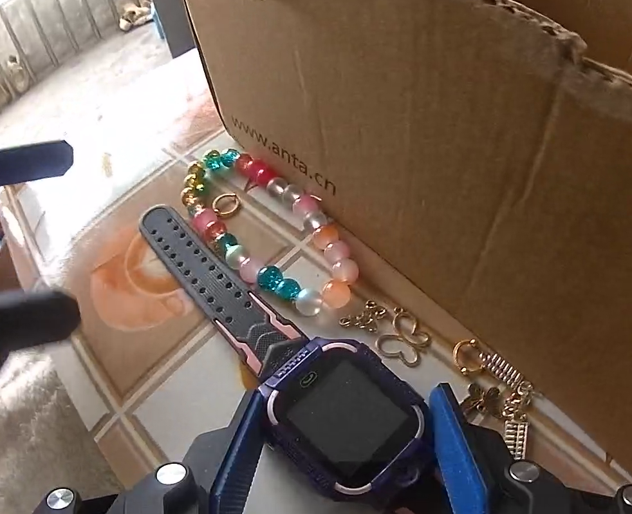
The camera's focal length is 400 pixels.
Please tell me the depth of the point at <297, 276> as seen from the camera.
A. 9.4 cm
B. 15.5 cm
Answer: B. 15.5 cm
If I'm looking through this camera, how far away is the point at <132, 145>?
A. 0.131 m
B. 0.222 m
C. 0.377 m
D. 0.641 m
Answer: B. 0.222 m
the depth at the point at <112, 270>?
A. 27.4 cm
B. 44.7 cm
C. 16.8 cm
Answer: C. 16.8 cm
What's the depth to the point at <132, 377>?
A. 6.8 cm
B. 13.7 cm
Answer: B. 13.7 cm
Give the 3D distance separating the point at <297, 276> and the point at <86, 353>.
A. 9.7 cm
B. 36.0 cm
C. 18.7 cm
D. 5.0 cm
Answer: A. 9.7 cm
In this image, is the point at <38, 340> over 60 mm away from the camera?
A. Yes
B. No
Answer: A. Yes
